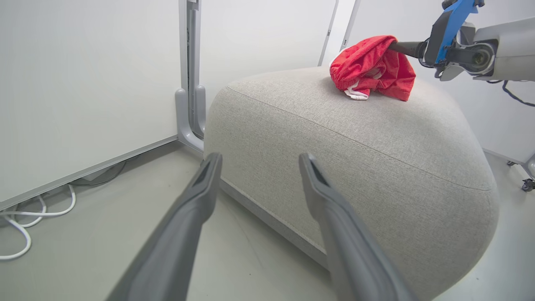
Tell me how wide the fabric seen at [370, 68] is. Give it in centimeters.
Just about 9.8 centimeters.
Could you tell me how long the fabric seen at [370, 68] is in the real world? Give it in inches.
Roughly 6.5 inches at its longest.
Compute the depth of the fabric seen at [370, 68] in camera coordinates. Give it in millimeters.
Around 373 millimeters.
